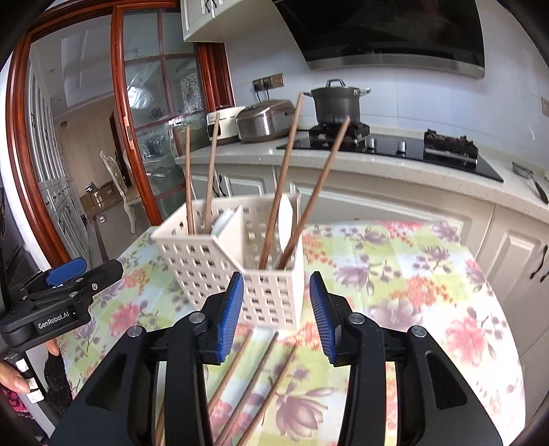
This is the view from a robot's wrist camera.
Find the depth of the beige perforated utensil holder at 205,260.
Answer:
Its depth is about 197 mm.
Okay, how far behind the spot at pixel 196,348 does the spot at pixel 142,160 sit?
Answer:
Roughly 1080 mm.
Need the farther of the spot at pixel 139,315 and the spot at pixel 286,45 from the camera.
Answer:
Probably the spot at pixel 286,45.
